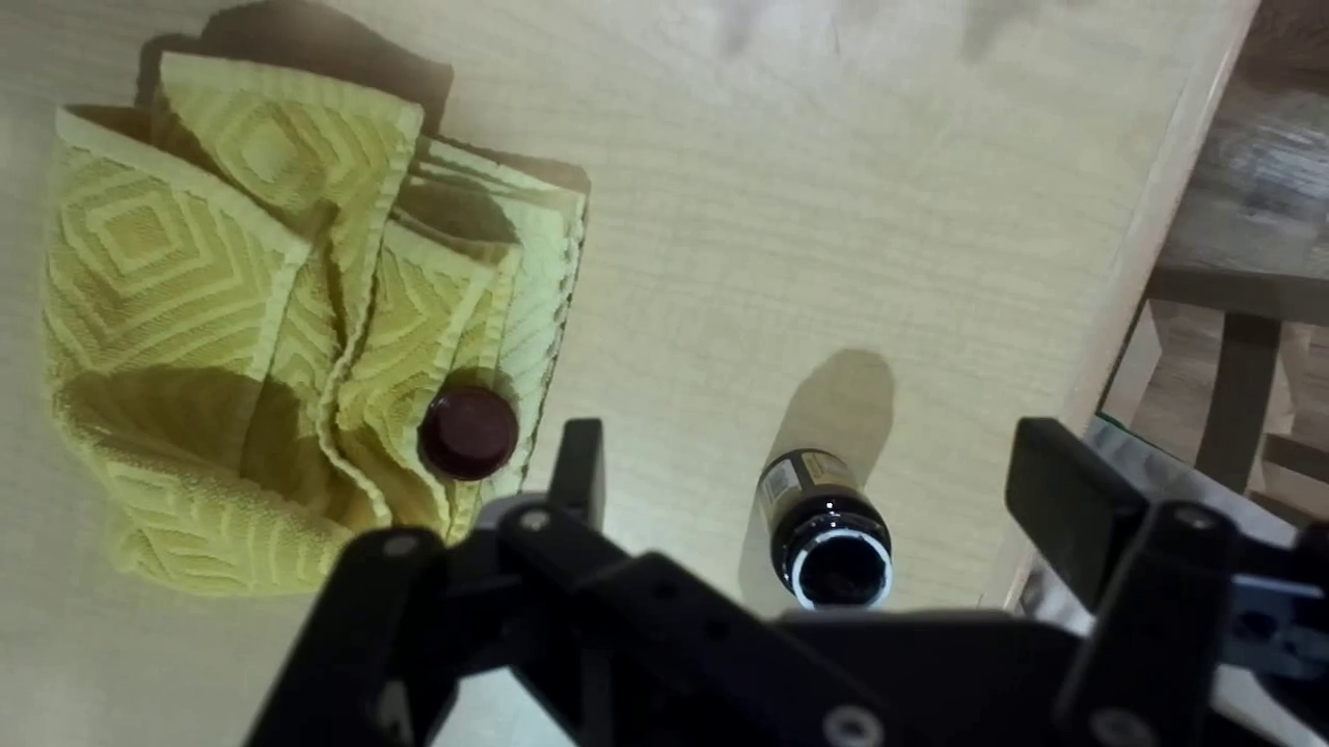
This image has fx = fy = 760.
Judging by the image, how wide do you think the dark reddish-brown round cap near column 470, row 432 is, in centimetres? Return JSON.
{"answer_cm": 4.1}
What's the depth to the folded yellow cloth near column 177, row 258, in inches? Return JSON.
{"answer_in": 11.7}
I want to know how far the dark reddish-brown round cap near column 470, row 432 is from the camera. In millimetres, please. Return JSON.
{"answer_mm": 328}
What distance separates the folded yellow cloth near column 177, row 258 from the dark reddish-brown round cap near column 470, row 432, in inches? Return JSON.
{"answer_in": 5.1}
